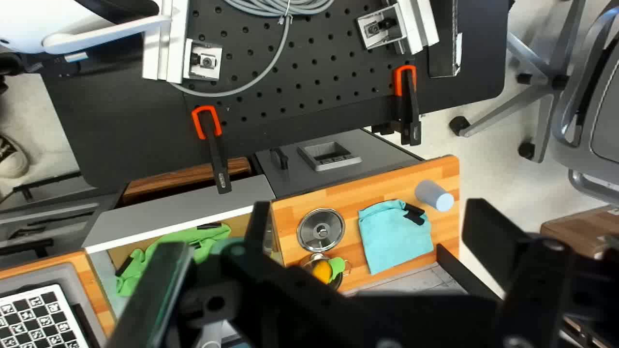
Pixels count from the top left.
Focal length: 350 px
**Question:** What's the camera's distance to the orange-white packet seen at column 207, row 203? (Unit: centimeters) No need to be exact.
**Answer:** I'd need a view that shows the orange-white packet, and this one doesn't.

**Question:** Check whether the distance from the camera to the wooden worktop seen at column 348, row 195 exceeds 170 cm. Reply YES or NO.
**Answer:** NO.

